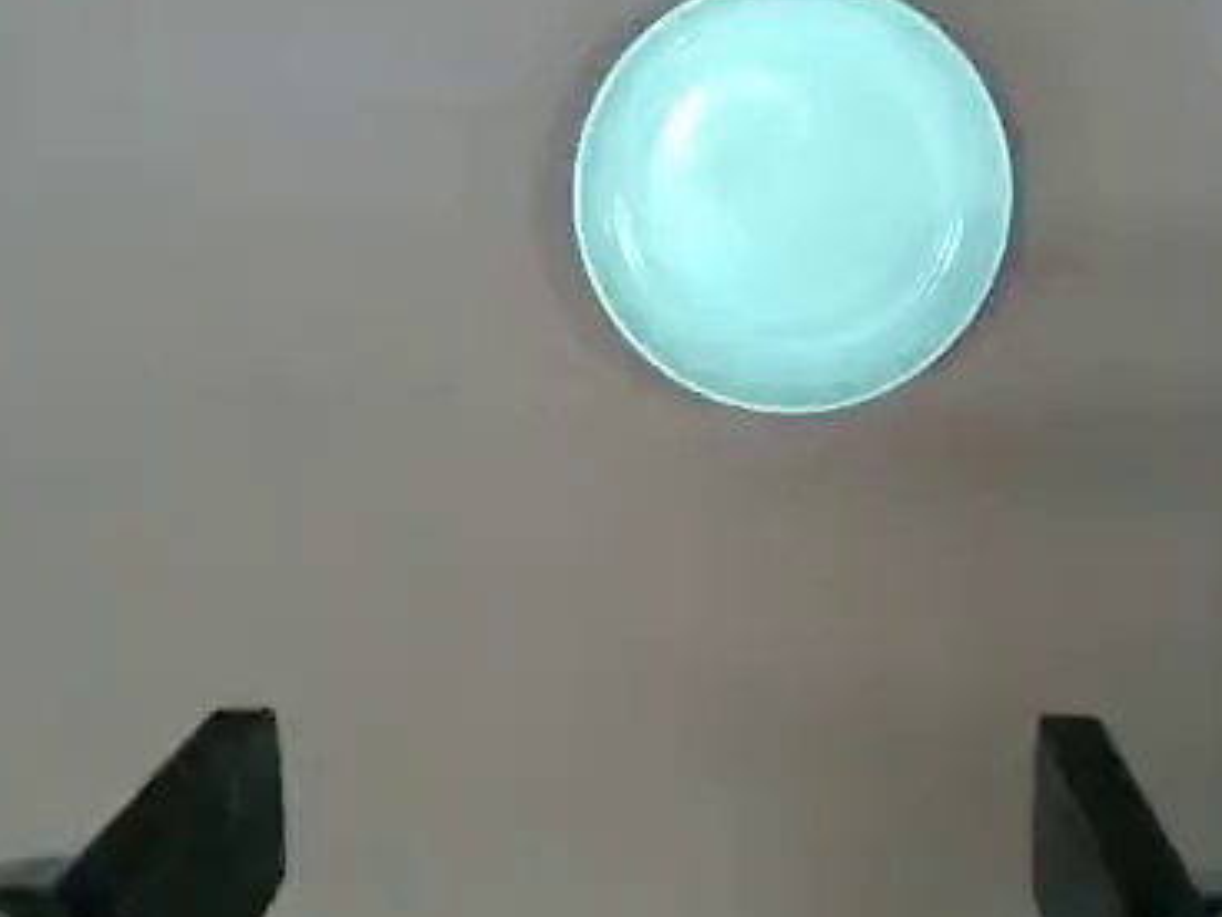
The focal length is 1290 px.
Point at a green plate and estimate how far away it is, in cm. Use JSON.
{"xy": [788, 181], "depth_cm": 60.1}
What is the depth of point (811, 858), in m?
0.658
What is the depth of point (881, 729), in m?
0.649
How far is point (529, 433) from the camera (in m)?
0.625
